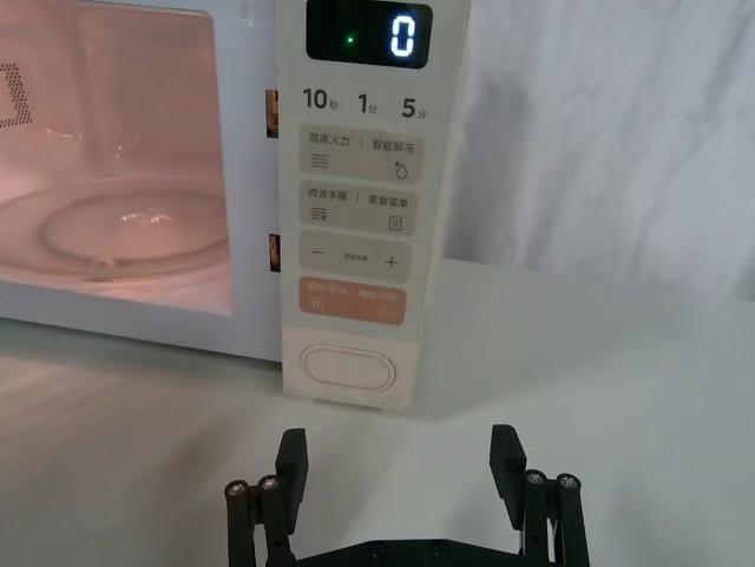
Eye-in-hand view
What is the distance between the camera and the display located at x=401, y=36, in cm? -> 19.3 cm.
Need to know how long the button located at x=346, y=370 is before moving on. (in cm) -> 5.8 cm.
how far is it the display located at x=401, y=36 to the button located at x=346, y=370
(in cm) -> 17.9 cm.
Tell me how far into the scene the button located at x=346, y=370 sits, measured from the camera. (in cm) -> 27.9 cm.
